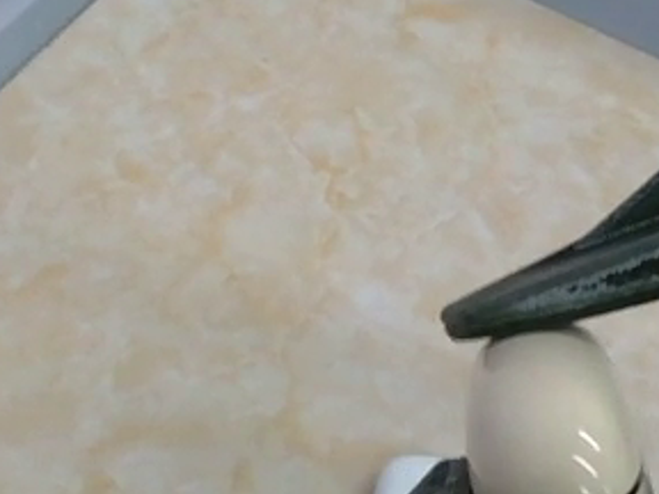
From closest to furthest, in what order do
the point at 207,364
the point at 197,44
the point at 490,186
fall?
the point at 207,364 < the point at 490,186 < the point at 197,44

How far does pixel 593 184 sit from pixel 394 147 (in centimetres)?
12.3

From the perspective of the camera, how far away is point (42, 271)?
50.9 cm

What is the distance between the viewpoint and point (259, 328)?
1.649 ft

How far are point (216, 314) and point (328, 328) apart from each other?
0.176 ft

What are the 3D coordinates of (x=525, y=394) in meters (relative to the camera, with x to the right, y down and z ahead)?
(0.025, 0.019, 0.125)

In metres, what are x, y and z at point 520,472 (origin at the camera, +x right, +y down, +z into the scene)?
(0.024, 0.028, 0.120)

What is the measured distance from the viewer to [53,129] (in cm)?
56.8

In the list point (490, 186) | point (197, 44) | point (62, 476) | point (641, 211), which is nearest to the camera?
point (641, 211)

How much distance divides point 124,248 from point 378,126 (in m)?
0.166

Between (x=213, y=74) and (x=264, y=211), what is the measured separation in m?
0.104

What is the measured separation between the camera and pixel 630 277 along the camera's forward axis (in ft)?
0.429

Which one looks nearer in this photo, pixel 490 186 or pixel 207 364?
pixel 207 364

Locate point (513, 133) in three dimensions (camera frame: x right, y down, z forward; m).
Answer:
(0.114, -0.070, 0.616)

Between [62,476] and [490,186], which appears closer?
[62,476]

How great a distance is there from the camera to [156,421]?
1.525 feet

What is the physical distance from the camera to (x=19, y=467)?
0.445 m

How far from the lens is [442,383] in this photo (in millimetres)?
494

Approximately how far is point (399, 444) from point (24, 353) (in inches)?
6.73

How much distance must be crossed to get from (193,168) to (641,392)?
266 millimetres

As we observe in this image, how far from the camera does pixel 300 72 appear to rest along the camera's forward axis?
621mm

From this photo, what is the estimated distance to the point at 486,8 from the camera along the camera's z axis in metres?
0.689

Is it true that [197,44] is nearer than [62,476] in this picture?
No
